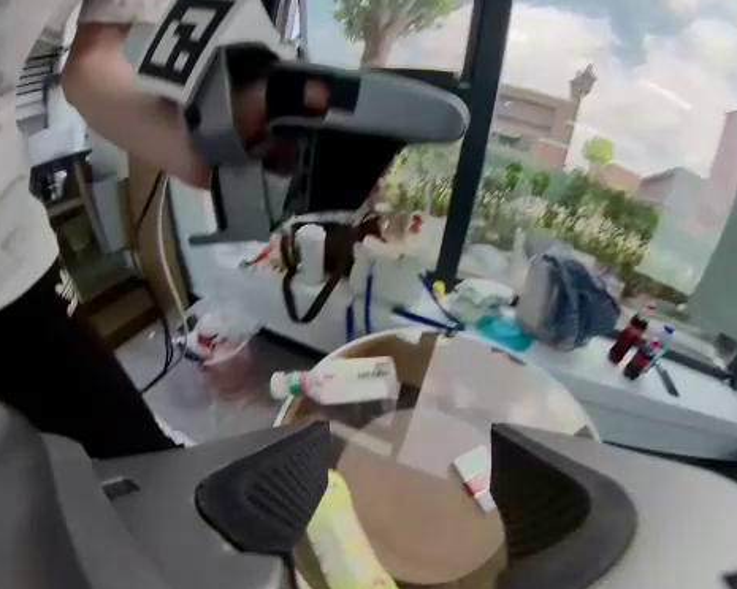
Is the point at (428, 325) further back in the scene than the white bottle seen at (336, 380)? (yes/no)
Yes

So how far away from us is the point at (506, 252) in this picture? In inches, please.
Roughly 36 in from the viewpoint.

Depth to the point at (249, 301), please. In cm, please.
It's roughly 102 cm from the lens.

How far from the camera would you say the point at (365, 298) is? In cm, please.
Its depth is about 74 cm.

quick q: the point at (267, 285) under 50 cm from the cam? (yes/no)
No

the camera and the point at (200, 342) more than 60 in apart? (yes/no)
No

